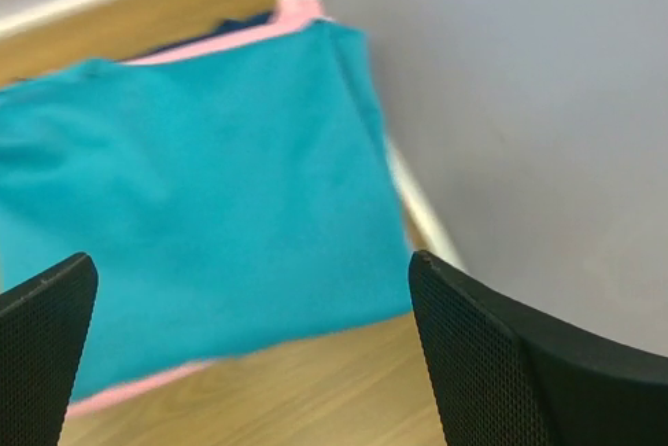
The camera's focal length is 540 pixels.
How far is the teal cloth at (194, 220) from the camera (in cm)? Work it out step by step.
Actual size ~ 17.8 cm
Endpoints: (154, 66), (230, 354)
Apparent size = sqrt((230 - 154)**2 + (354 - 66)**2) = 298 px
Depth = focal length * actual size / apparent size = 540 * 17.8 / 298 = 32.3 cm
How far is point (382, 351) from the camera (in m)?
0.379
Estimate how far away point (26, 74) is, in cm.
39.6
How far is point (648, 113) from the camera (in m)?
0.242
